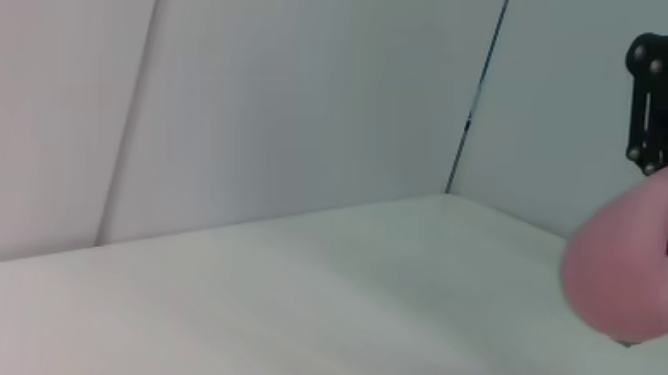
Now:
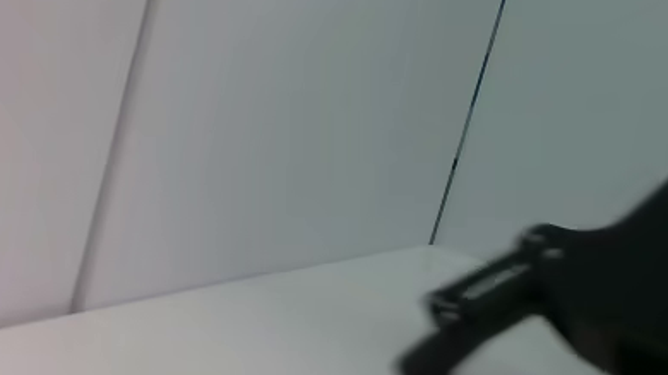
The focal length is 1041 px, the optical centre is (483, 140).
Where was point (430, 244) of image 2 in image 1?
[446, 192]
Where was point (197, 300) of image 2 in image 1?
[217, 237]
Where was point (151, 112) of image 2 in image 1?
[173, 52]
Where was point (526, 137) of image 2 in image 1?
[542, 89]
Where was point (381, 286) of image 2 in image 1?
[396, 231]
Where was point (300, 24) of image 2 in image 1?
out of view
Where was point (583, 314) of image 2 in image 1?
moved
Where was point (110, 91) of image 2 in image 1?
[133, 30]
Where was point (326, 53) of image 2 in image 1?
[344, 0]
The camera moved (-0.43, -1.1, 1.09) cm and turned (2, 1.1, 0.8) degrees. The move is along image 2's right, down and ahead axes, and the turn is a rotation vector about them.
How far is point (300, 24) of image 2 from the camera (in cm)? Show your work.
In image 1: out of view, so can't triangulate
Estimated depth: about 63.9 cm
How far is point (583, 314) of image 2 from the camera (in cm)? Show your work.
In image 1: it moved, so can't triangulate
Estimated depth: about 34.3 cm
